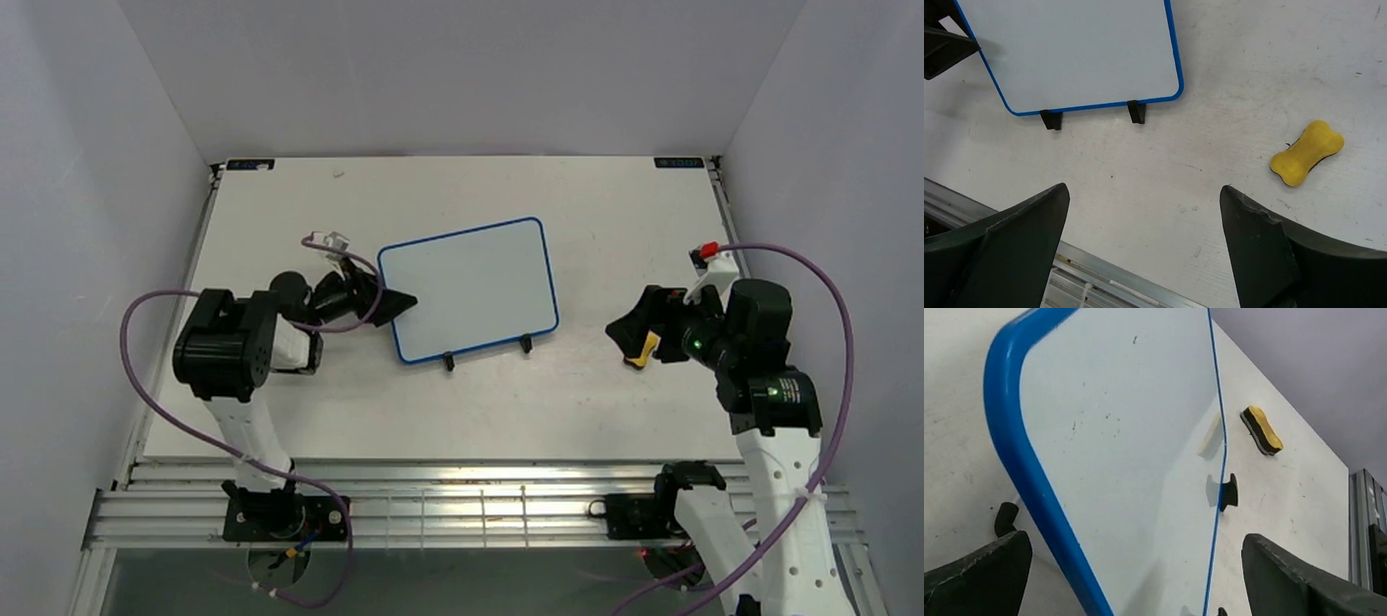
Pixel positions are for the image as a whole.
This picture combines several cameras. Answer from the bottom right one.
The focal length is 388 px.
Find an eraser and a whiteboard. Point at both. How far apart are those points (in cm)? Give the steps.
Eraser: at (1260, 430), depth ≈ 51.7 cm
Whiteboard: at (1126, 435), depth ≈ 13.7 cm
Difference across the image ≈ 17.3 cm
Depth difference = 51.7 − 13.7 = 38.0 cm
Distance = √(difference across the image² + depth difference²) = √(17.3² + 38.0²) = 41.8 cm
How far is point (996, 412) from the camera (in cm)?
7.5
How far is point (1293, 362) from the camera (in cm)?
73.0
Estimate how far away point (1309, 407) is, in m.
0.758
